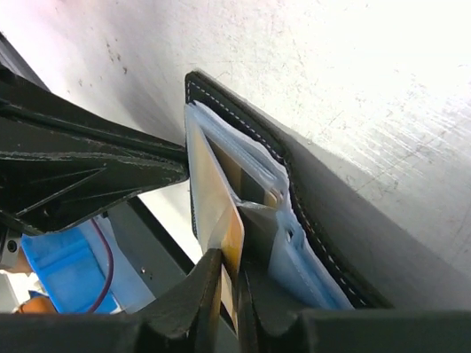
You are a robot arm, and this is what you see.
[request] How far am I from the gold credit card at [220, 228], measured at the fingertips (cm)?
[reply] 1.3
